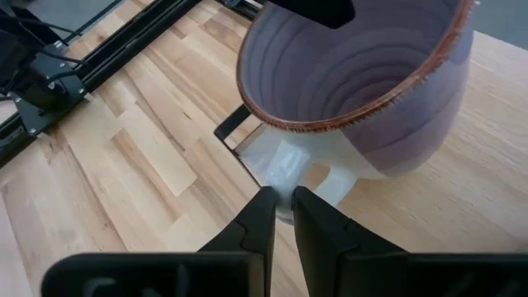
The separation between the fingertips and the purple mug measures 8.7 centimetres.
